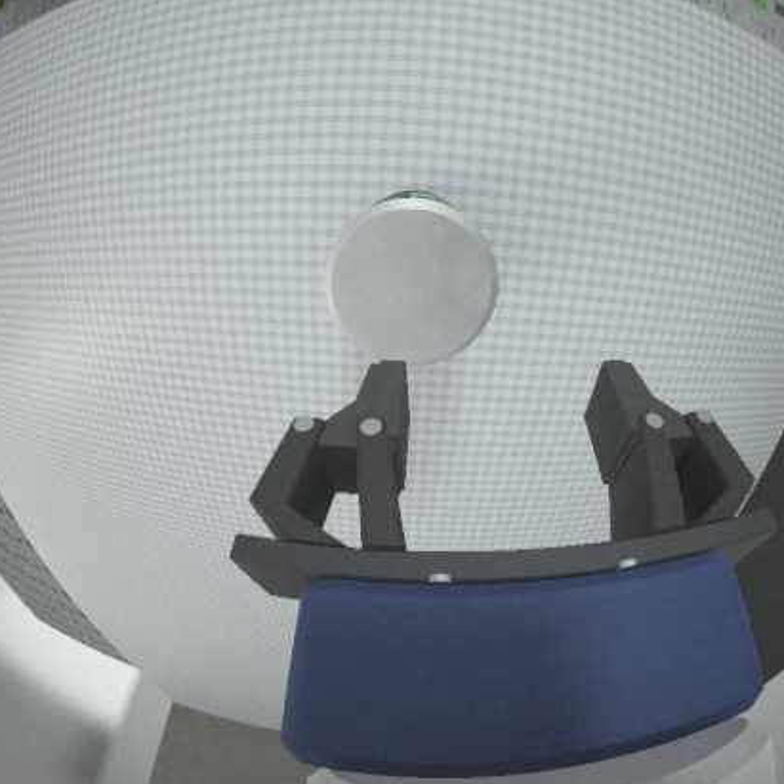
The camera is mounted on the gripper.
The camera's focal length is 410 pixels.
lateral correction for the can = 0.030 m to the left
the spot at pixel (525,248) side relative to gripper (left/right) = Right
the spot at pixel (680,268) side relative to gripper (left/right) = Right
